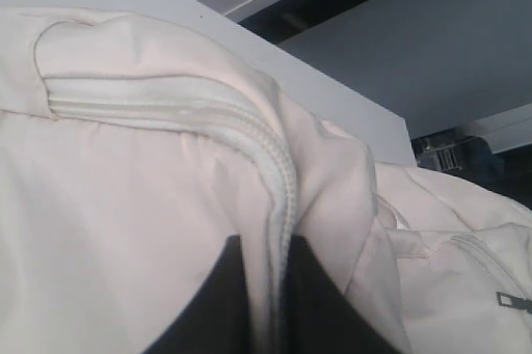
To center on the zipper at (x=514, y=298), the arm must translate right.
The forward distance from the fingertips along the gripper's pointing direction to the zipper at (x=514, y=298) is 0.21 m.
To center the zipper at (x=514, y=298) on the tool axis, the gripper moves 0.18 m right and 0.17 m down.
